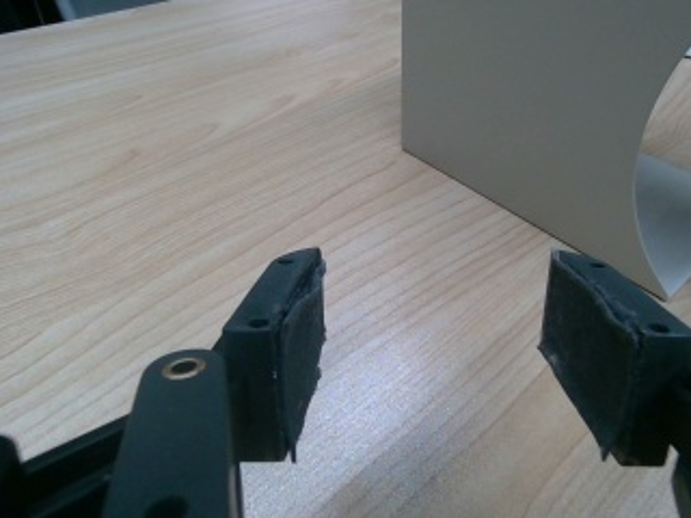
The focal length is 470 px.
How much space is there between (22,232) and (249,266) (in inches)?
3.94

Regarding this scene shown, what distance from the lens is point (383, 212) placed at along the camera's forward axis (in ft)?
0.65

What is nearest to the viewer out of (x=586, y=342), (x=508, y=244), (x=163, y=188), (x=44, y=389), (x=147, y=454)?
(x=147, y=454)

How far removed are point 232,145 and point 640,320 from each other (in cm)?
21.6

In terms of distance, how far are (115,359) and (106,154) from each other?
13.2 cm

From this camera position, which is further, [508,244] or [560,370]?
[508,244]

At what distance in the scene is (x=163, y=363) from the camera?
69mm

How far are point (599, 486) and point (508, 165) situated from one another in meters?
0.12

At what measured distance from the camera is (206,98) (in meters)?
0.29

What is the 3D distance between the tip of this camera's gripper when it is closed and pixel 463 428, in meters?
0.04

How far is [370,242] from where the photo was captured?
18.6cm

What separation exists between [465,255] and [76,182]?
7.13 inches

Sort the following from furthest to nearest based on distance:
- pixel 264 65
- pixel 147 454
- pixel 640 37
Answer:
1. pixel 264 65
2. pixel 640 37
3. pixel 147 454

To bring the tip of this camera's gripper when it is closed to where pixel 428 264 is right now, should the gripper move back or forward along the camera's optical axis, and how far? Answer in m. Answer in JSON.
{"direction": "forward", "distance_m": 0.064}

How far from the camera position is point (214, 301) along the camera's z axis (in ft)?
0.56

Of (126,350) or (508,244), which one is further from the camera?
(508,244)

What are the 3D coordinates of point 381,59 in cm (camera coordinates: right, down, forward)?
(2.5, -13.7, 31.9)

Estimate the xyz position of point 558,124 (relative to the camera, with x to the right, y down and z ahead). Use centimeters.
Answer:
(7.6, -4.8, 16.0)

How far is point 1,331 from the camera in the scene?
16.7 cm

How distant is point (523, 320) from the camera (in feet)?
0.50

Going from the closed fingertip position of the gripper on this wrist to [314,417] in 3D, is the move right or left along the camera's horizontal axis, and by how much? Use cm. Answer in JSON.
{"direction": "left", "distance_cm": 2.9}

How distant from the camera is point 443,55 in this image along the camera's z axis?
0.19 m

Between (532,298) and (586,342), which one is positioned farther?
(532,298)

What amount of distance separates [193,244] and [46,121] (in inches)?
5.89

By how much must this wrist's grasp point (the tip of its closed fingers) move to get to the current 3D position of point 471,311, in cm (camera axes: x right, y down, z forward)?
(2.3, 1.1, 4.6)

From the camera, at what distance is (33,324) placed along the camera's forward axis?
0.17 meters

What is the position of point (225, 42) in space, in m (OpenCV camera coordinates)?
(-0.087, -0.160, 0.354)
